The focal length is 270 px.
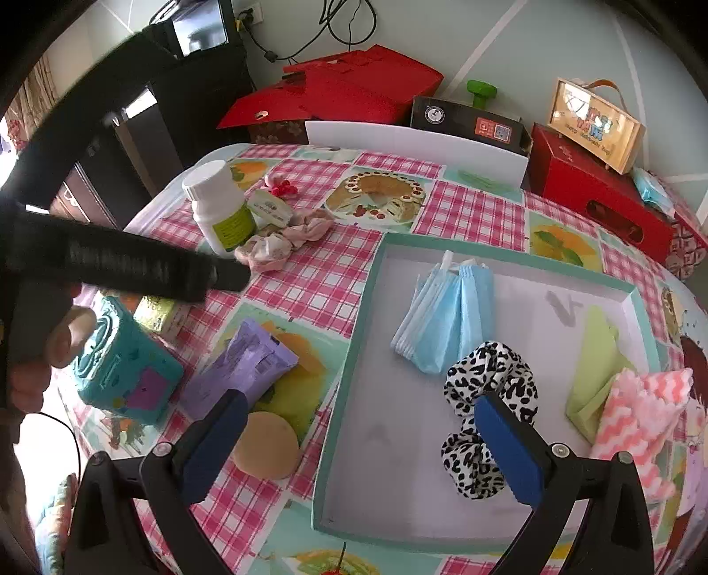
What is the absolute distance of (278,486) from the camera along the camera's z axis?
156mm

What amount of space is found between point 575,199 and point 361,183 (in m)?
0.371

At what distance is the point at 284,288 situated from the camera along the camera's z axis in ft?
0.810

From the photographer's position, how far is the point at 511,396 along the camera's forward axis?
13.4 centimetres

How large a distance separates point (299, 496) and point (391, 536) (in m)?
0.068

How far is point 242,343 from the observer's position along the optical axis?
0.666 ft

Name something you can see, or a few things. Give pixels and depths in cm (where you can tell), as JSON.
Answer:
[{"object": "tray", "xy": [352, 355], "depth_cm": 17.8}, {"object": "leopard scrunchie", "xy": [488, 386]}]

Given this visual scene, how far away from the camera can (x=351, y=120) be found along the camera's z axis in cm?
40.3

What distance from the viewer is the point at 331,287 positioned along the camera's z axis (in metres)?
0.242

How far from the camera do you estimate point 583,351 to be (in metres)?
0.180

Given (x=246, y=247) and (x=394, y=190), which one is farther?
(x=394, y=190)

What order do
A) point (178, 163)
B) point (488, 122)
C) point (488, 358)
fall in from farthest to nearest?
1. point (178, 163)
2. point (488, 122)
3. point (488, 358)

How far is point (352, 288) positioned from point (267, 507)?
0.632 feet

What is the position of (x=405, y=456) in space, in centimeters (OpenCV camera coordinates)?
(3.1, 9.5, 16.0)

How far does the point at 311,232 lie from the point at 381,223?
0.077m

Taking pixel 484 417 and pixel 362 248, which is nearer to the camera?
pixel 484 417

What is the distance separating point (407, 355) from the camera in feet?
0.583

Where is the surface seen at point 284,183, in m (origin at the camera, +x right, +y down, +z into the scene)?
(-0.097, -0.169, 0.320)
